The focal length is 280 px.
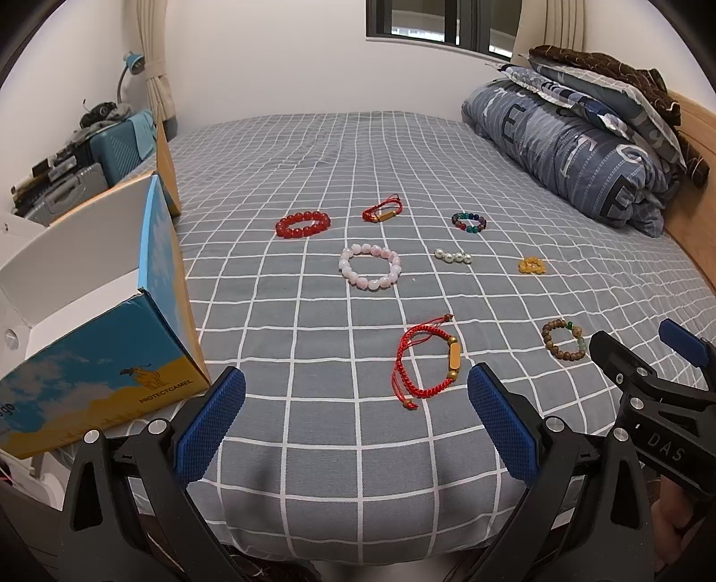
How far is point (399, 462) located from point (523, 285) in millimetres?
257

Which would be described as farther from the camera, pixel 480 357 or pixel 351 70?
pixel 351 70

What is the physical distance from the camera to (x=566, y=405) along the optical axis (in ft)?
0.57

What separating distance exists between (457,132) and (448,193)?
0.65 m

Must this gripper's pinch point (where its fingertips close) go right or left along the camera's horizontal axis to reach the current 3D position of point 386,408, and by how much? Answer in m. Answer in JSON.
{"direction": "right", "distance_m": 0.022}

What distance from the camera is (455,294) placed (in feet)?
0.92

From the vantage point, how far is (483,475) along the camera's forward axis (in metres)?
0.14

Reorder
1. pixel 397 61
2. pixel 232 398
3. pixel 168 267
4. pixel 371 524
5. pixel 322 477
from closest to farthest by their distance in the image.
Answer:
pixel 232 398, pixel 371 524, pixel 322 477, pixel 168 267, pixel 397 61

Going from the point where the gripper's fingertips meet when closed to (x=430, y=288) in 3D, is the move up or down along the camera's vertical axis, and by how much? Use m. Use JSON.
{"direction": "up", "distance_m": 0.040}

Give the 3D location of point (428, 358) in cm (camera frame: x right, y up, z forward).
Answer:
(6.1, -5.4, 22.1)

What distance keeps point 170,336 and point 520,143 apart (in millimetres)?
994

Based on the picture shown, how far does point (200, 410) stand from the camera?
0.07 m

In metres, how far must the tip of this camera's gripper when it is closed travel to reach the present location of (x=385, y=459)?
0.08

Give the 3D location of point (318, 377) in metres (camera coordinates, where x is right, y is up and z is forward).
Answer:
(-0.029, -0.065, 0.205)

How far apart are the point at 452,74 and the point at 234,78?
3.272ft

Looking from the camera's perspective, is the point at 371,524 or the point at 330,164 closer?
the point at 371,524

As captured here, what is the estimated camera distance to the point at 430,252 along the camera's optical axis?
336mm

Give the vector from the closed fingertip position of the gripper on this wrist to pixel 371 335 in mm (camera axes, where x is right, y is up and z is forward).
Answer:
(14, -1, 109)

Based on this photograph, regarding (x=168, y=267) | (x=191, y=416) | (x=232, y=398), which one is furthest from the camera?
(x=168, y=267)

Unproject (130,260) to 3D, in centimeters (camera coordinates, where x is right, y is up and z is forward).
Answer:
(-31.0, 4.5, 28.1)

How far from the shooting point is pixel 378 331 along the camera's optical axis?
0.24m

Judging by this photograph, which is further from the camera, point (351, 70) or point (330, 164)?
point (351, 70)

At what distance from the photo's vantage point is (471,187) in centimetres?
56.3

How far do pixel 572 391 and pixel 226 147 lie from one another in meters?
1.12

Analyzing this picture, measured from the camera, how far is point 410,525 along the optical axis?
0.12 m

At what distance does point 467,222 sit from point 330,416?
37.1cm

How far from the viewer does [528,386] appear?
192 mm
